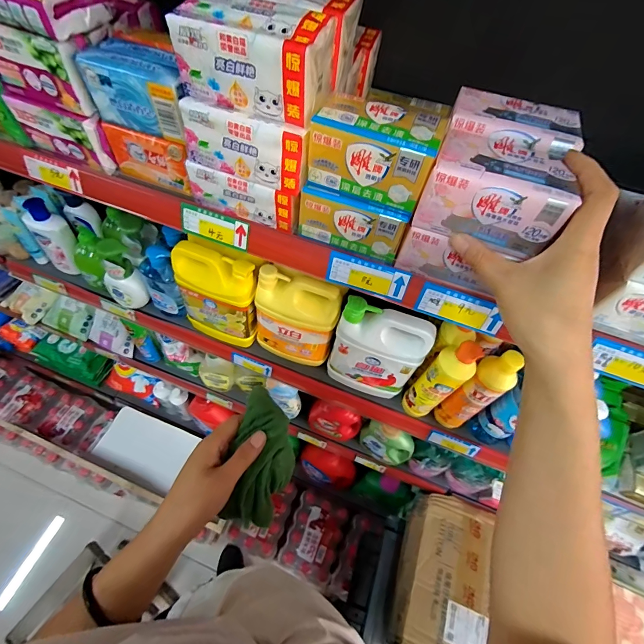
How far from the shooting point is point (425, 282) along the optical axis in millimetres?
366

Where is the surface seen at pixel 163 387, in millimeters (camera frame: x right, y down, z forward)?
(-545, 220, 1163)

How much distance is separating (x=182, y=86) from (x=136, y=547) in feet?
1.411

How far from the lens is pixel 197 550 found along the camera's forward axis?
120.1cm

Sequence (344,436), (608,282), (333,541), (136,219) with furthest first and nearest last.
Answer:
(333,541), (344,436), (136,219), (608,282)

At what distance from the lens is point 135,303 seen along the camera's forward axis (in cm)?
69.3

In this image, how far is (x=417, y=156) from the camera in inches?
10.70

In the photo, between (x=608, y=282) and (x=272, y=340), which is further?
(x=272, y=340)

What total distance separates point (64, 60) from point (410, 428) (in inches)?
28.72

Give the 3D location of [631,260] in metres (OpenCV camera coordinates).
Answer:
(0.258, -0.053, 0.302)

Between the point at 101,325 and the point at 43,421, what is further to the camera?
the point at 43,421

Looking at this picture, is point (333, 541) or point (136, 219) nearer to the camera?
point (136, 219)

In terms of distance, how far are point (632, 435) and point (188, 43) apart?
0.828 metres

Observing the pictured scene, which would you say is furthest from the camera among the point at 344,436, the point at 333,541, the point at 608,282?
the point at 333,541

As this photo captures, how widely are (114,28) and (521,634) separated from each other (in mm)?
654

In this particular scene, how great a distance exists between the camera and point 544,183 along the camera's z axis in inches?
10.56

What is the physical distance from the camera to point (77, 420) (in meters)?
1.194

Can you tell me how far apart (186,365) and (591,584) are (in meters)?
0.911

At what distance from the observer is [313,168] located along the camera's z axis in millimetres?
312

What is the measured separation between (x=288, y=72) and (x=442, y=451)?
807 millimetres

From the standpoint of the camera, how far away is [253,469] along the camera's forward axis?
14.90 inches

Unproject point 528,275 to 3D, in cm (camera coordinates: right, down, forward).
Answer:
(15.7, -3.6, 27.3)

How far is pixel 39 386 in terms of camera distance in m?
1.245
